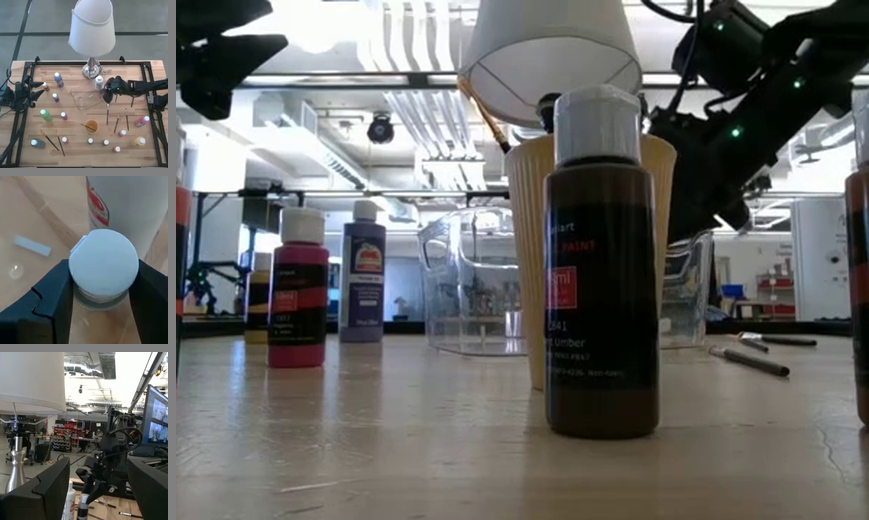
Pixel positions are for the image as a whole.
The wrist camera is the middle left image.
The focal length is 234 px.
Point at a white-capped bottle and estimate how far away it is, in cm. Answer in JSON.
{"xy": [103, 267], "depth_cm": 9.1}
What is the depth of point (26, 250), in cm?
22.8
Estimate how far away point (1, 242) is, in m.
0.233
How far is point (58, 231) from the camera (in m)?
0.235
